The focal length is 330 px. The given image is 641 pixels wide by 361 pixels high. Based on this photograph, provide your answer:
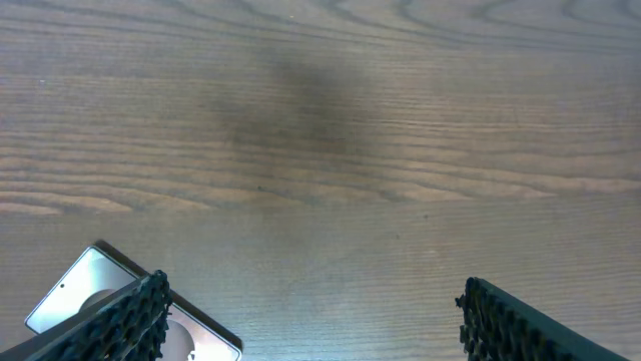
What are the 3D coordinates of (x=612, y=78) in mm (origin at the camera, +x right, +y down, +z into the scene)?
(383, -136, 426)

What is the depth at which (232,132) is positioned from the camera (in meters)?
0.335

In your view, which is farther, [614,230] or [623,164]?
[623,164]

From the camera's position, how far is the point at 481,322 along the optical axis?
0.279ft

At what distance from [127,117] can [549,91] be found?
19.30 inches

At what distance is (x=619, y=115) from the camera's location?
41.1 centimetres

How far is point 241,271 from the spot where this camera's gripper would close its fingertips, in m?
0.224

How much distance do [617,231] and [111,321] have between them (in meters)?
0.482

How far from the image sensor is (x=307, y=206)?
0.325m

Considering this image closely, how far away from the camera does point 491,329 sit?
3.16 inches

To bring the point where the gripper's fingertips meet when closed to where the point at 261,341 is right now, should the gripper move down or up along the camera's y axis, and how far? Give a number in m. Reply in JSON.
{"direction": "down", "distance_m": 0.108}

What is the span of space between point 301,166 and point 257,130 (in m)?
0.060

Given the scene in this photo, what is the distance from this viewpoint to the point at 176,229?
303 millimetres

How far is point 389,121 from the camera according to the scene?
0.363 metres

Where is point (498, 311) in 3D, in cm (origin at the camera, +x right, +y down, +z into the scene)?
(4.2, 3.1, 7.7)

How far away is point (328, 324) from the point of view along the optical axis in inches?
11.74

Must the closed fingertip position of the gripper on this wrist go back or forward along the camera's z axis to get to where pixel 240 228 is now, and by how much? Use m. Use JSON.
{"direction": "forward", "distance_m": 0.215}

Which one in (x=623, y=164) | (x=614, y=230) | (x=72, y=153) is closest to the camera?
(x=72, y=153)

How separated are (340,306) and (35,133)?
33.3cm

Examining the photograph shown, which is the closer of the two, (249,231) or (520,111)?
(249,231)

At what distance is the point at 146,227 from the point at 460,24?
0.433 m

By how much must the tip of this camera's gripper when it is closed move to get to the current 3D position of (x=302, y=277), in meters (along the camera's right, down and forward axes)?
(-0.018, 0.056, 0.211)

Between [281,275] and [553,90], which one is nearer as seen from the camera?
[281,275]

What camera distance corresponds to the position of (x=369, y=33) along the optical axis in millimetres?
392

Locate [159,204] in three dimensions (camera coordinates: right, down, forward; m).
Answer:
(-0.155, 0.021, 0.306)

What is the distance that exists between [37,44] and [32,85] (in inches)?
1.87

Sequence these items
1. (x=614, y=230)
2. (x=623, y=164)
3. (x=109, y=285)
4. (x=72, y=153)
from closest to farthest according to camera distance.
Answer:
(x=109, y=285) → (x=72, y=153) → (x=614, y=230) → (x=623, y=164)
